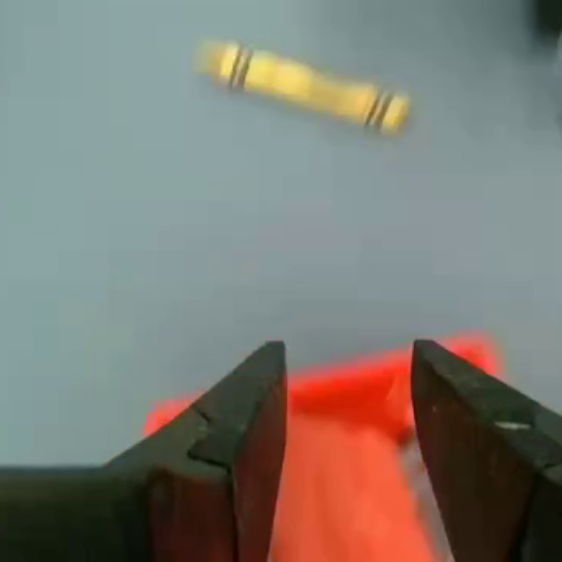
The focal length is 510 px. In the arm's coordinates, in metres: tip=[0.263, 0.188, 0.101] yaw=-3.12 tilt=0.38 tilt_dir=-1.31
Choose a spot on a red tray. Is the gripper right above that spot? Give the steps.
Red tray: pixel (347, 445)
Going straight down, the gripper lands at: (356, 330)
Offset right in the picture ≈ -0.004 m
Offset up in the picture ≈ -0.048 m
Picture right, in the arm's axes = (cos(yaw), sin(yaw)) = (cos(-3.12), sin(-3.12)) = (-1.000, -0.022)
Picture up, in the arm's axes = (-sin(yaw), cos(yaw)) = (0.022, -1.000)
Move = offset right × picture right + offset up × picture up = -0.004 × (-1.000, -0.022) + (-0.048) × (0.022, -1.000) = (0.003, 0.048) m
Goal = tip + move = (0.263, 0.188) + (0.003, 0.048) = (0.266, 0.236) m
Distance to move = √(0.003² + 0.048²) = 0.048 m
Lined up (within 0.02 m)? 0.048 ≥ 0.02, so no
